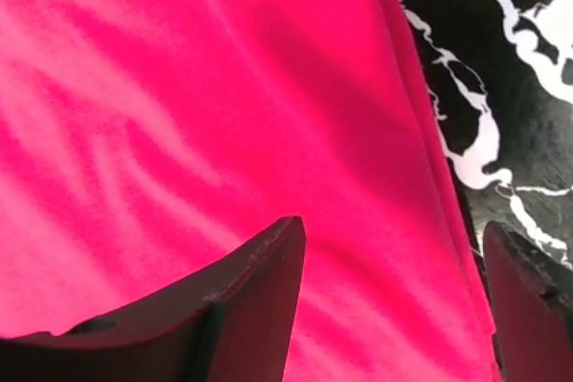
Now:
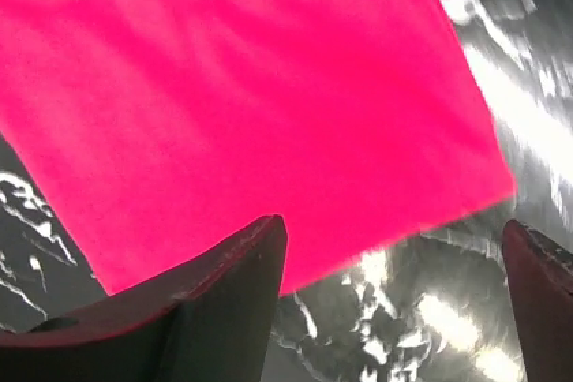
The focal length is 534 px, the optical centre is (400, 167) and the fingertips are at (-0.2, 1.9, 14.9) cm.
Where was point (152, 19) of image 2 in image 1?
[42, 133]
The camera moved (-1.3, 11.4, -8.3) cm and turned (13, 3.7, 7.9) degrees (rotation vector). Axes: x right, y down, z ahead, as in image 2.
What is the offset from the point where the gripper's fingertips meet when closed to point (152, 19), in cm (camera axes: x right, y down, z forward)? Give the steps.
Same point in image 1: (42, 133)
Lens distortion: small
With the camera's turn undone = (42, 133) rotated by (-13, -3.7, -7.9) degrees = (-12, 312)
Parallax in y = 312 - 19 = 293 px
Pixels from centre = 312 - 167 = 145 px
Depth = (focal length * move down - pixels from centre * move ahead) / parallax = (534 * 11.4 - 145 * (-8.3)) / 293 = (6087.6 - (-1203.5)) / 293 = 7291.1 / 293 = 24.9 cm
Right of the camera: about -11.7 cm
Down from the camera: about -7.0 cm
Offset = (right, down, depth) - fingertips = (-11.7, -7.0, 24.9) - (-0.2, 1.9, 14.9) = (-11.5, -8.9, 10.0) cm
Is that point where the fingertips would close? no
